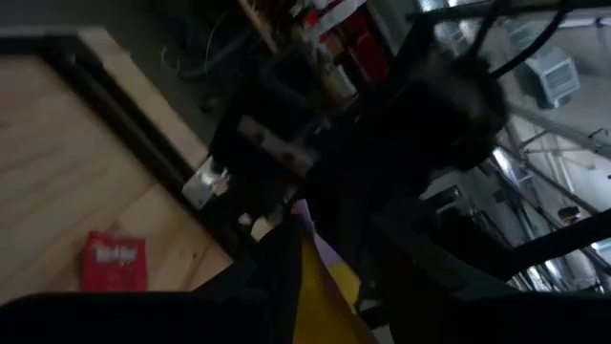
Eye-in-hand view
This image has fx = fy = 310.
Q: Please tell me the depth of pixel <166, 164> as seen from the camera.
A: around 549 millimeters
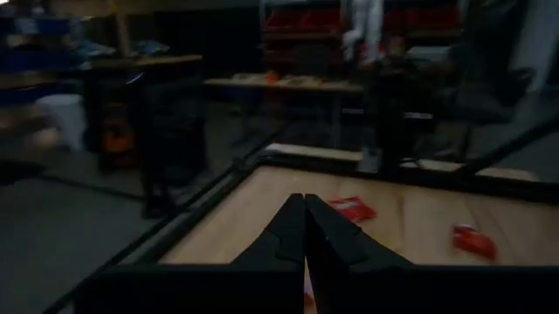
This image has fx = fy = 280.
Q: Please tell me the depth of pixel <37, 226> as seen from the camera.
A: around 1981 millimeters
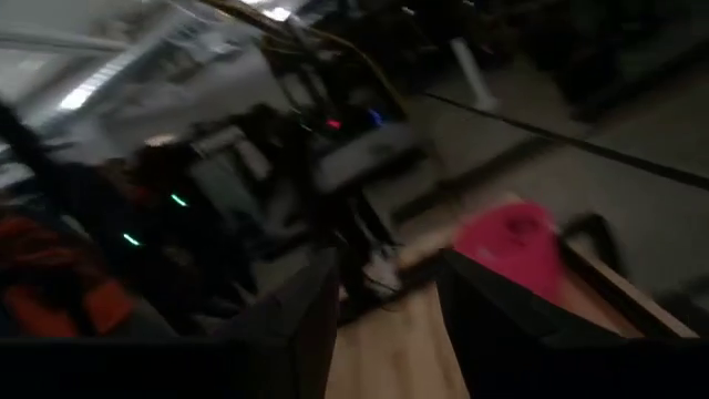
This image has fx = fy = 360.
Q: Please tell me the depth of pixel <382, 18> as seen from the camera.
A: around 4585 millimeters
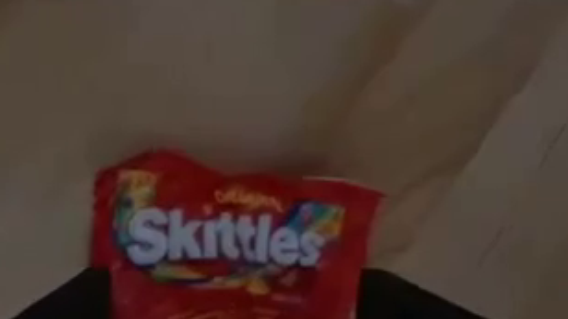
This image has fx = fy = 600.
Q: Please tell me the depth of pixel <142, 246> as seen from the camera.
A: around 152 millimeters
